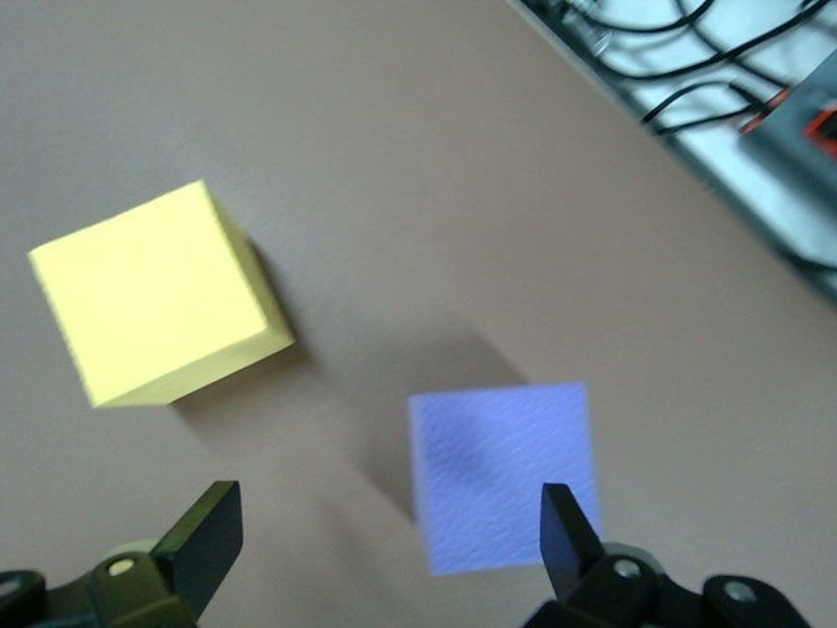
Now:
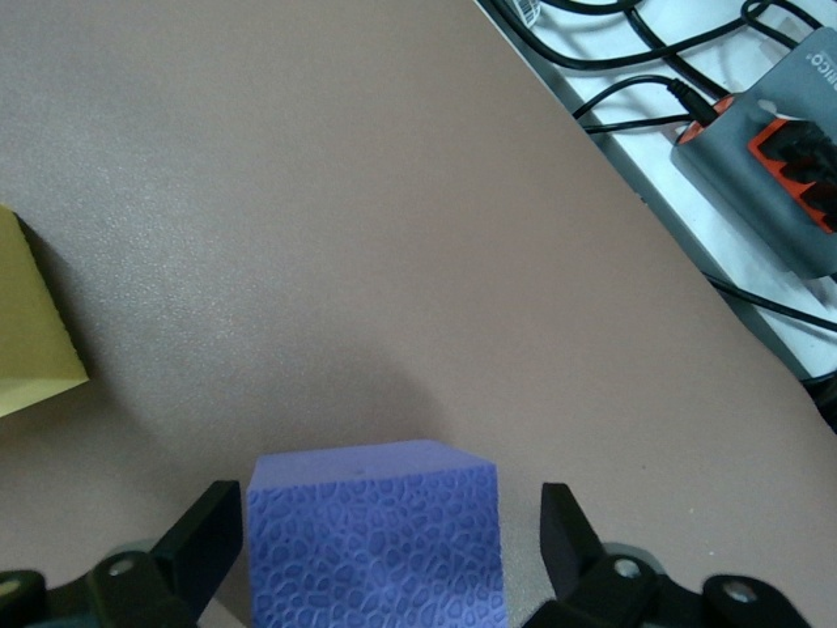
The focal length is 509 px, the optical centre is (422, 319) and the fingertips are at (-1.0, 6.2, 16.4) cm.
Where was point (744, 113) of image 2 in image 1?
[800, 103]
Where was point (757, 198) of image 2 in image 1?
[818, 176]
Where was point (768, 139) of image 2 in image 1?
[823, 123]
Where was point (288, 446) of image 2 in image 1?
[428, 390]
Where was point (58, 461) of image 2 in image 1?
[279, 396]
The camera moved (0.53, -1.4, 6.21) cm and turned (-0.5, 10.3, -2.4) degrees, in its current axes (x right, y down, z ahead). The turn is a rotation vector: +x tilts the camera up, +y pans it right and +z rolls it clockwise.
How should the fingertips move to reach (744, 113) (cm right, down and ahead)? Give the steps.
Same point in image 1: (800, 103)
Lens distortion: small
With the camera's turn undone = (800, 103) rotated by (0.5, -10.3, 2.4) degrees = (682, 134)
Shift in x = 682 - 744 = -62 px
Pixels from centre = 682 - 422 = 260 px
Depth = (focal length * move right - pixels from centre * move ahead) / shift = (509 * 0.53 - 260 * 6.21) / (-62) = (269.77 - 1614.6) / (-62) = -1344.83 / (-62) = 21.7 cm
Right of the camera: about 14.0 cm
Down from the camera: about -8.9 cm
From the fingertips = (right, down, depth) - fingertips = (14.0, -8.9, 21.7) - (-1.0, 6.2, 16.4) = (15.0, -15.1, 5.3) cm
Between the fingers? no
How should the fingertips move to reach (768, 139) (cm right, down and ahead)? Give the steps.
Same point in image 1: (823, 123)
Lens distortion: small
With the camera's turn undone = (823, 123) rotated by (0.5, -10.3, 2.4) degrees = (700, 154)
Shift in x = 700 - 768 = -68 px
Pixels from centre = 700 - 422 = 278 px
Depth = (focal length * move right - pixels from centre * move ahead) / shift = (509 * 0.53 - 278 * 6.21) / (-68) = (269.77 - 1726.38) / (-68) = -1456.61 / (-68) = 21.4 cm
Right of the camera: about 14.7 cm
Down from the camera: about -7.7 cm
From the fingertips = (right, down, depth) - fingertips = (14.7, -7.7, 21.4) - (-1.0, 6.2, 16.4) = (15.7, -13.9, 5.0) cm
Between the fingers? no
